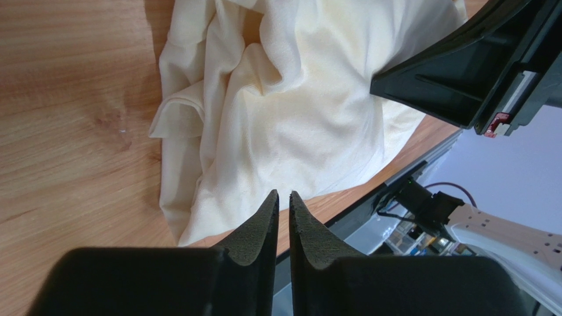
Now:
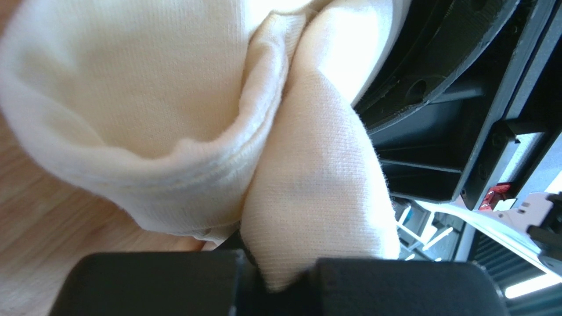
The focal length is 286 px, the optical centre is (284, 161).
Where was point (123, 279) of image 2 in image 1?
on the gripper
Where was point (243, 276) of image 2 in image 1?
on the gripper
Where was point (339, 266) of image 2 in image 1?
on the gripper
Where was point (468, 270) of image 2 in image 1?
on the gripper
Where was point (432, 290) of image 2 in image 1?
on the gripper
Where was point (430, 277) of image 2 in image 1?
on the gripper
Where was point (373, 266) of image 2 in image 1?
on the gripper
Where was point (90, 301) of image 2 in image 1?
on the gripper
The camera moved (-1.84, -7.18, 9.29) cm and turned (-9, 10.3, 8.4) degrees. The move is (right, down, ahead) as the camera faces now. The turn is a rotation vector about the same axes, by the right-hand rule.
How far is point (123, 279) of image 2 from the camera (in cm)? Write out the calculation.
Same point in image 1: it moves with the camera, so can't triangulate
Depth ≈ 3.1 cm
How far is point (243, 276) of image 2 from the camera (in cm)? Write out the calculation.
Same point in image 1: it moves with the camera, so can't triangulate
Depth ≈ 3.6 cm
